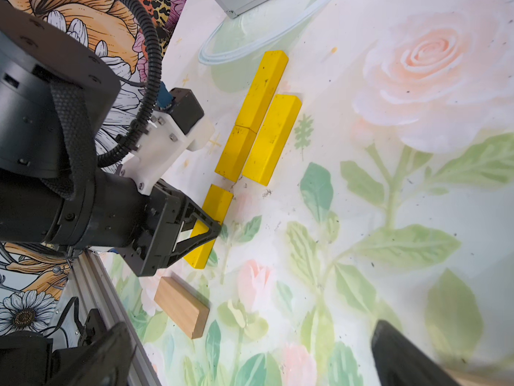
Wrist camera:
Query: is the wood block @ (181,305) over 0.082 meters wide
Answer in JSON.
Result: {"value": false}
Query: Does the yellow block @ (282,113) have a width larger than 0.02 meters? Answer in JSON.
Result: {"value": true}
